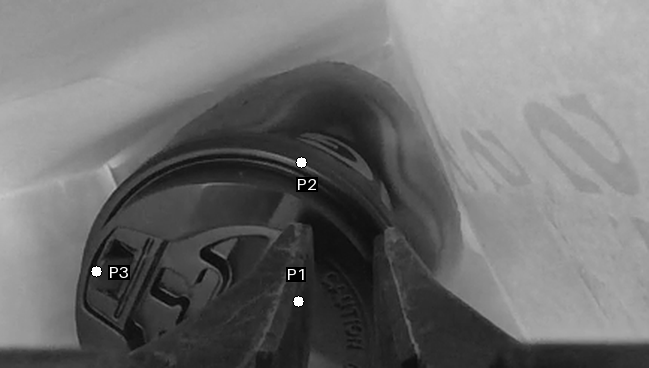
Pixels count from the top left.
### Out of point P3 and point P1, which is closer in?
point P1

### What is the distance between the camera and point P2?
15.6cm

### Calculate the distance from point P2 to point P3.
6.3cm

